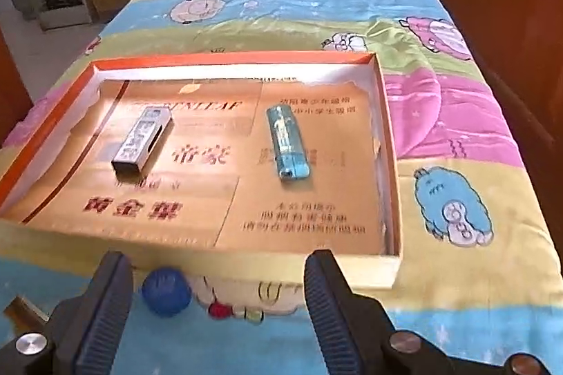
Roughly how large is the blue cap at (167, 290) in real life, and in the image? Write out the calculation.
Real size ≈ 2.9 cm
Opposite edges: (145, 303), (186, 280)
Size in pixels = sqrt((186 - 145)^2 + (303 - 280)^2) = 47 px
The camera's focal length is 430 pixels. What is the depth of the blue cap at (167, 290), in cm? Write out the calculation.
Depth = focal length * real size / size in pixels = 430 * 2.9 / 47 = 26.5 cm
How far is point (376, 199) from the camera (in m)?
0.280
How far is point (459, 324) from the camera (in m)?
0.206
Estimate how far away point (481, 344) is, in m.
0.193
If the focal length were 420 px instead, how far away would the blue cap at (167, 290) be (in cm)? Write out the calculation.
Depth = focal length * real size / size in pixels = 420 * 2.9 / 47 = 25.9 cm
